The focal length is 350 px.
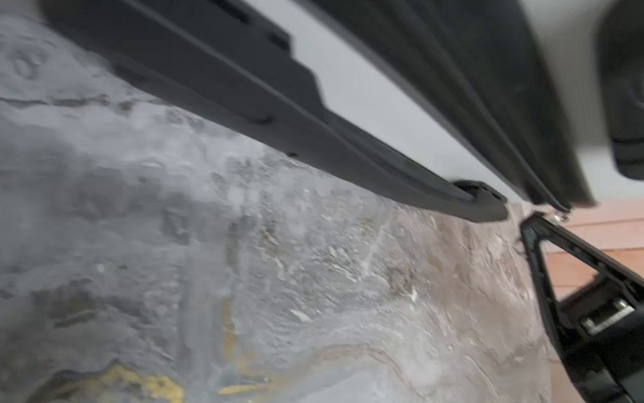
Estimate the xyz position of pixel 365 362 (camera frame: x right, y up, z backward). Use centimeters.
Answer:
(2.7, -9.1, -20.7)

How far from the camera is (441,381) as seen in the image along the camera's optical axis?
10.55 inches

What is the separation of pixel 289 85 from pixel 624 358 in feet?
0.716

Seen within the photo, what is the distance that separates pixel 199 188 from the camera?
0.500 feet

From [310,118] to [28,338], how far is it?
98 millimetres

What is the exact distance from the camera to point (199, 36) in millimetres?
73

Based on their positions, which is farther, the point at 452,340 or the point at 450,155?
the point at 452,340

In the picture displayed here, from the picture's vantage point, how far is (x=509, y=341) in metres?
0.401

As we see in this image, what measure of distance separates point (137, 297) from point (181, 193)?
0.125 ft

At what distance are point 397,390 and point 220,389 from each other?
0.130 meters

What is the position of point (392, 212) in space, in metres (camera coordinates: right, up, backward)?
(0.051, -0.008, -0.247)

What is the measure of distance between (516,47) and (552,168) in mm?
80

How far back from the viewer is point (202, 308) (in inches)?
5.77

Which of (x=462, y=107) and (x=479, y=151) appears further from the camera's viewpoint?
(x=479, y=151)

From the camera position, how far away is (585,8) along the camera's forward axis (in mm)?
65

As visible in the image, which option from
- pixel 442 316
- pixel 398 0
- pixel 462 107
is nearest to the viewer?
pixel 398 0

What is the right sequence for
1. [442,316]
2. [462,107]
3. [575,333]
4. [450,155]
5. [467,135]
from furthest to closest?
[442,316] → [575,333] → [450,155] → [467,135] → [462,107]

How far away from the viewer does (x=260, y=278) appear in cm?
16.6

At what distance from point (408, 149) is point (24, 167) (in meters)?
0.122

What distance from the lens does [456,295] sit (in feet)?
1.007

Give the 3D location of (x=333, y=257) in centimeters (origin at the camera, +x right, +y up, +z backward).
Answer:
(0.7, -3.0, -20.0)

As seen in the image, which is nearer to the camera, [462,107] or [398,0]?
[398,0]

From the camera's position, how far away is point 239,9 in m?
0.081
